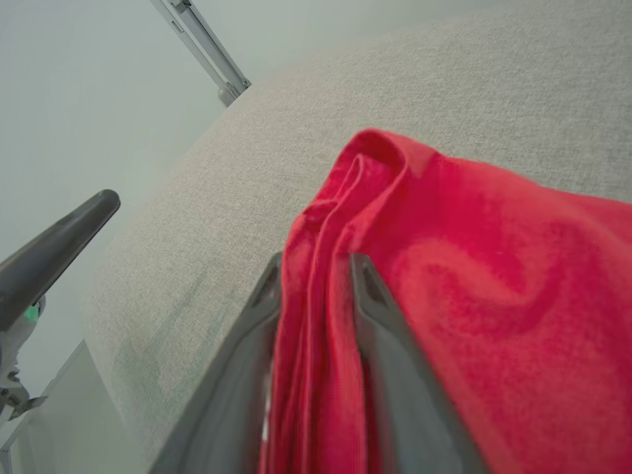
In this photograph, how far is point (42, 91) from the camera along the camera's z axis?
0.696m

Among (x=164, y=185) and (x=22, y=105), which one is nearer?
(x=164, y=185)

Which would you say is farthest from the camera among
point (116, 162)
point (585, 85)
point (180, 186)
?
point (116, 162)

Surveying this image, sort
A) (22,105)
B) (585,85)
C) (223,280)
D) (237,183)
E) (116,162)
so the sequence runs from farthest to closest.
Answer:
(116,162) → (22,105) → (237,183) → (223,280) → (585,85)

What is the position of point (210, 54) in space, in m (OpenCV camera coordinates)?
(-0.323, -0.566, 0.991)

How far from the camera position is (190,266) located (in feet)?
0.935

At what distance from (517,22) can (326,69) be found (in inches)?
8.03

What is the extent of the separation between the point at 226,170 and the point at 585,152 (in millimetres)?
302

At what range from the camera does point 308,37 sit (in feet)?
2.604

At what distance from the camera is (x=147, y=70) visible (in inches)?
34.14

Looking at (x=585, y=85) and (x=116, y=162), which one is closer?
(x=585, y=85)

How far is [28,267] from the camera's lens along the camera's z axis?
149 mm

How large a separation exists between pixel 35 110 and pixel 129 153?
217 millimetres

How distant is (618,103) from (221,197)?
296 millimetres

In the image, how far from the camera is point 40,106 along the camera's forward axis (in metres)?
0.701

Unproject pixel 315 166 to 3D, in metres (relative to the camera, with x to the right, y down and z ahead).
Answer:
(0.000, -0.057, 0.264)

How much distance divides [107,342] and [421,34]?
1.412ft

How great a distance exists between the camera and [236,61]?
1021 mm

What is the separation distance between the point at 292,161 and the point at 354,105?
0.245 ft

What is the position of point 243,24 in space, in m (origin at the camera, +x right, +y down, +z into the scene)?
(-0.196, -0.579, 0.869)

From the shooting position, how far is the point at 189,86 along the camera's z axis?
3.175 feet

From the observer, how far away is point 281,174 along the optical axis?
0.285 metres

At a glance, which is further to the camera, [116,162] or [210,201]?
[116,162]
